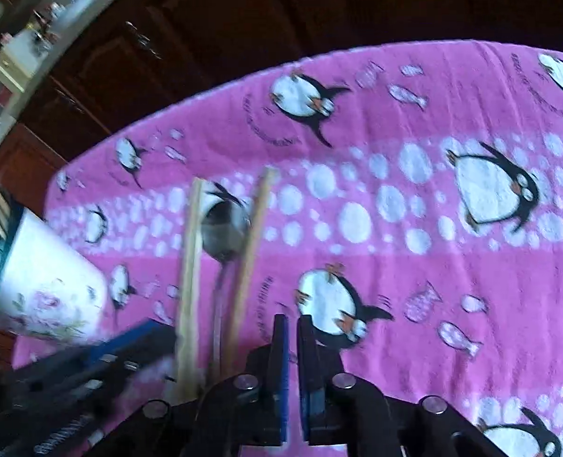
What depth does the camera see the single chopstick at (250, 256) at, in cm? around 18.1 centimetres
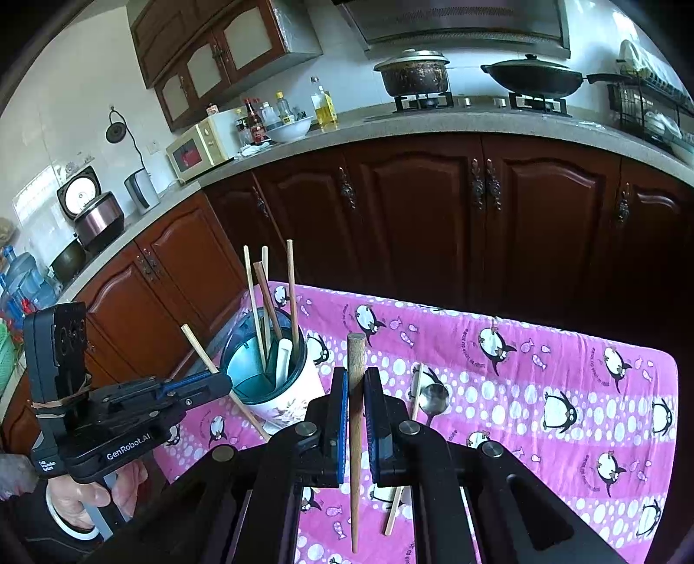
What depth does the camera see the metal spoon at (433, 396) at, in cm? around 32.9 centimetres
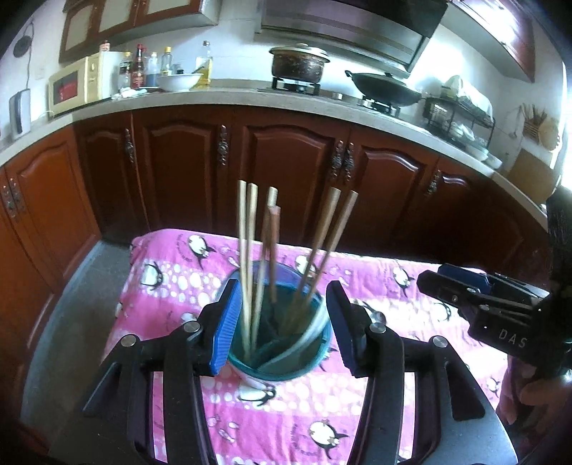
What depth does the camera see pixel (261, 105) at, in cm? around 59.8 centimetres
